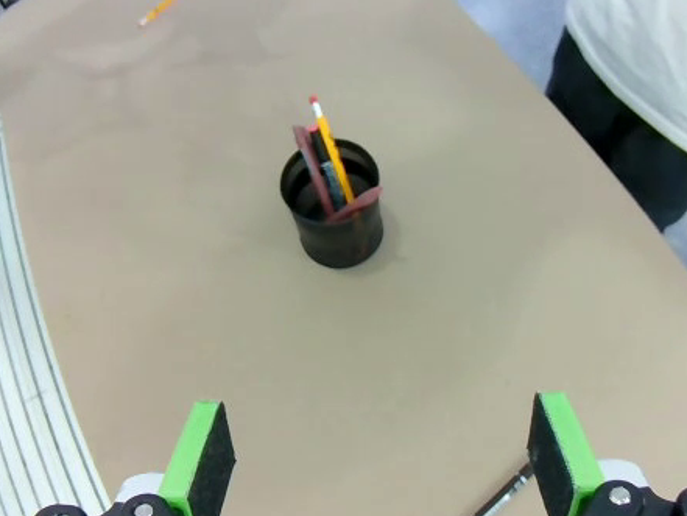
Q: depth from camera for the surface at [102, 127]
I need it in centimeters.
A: Depth: 64.1 cm.
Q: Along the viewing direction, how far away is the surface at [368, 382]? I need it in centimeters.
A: Roughly 49.4 cm from the viewpoint.
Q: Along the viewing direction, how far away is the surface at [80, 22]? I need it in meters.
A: It's 0.726 m away.
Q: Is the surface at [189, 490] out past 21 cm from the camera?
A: no
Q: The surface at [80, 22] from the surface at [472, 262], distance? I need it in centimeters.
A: Straight line: 65.4 cm.
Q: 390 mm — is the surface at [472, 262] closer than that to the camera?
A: no
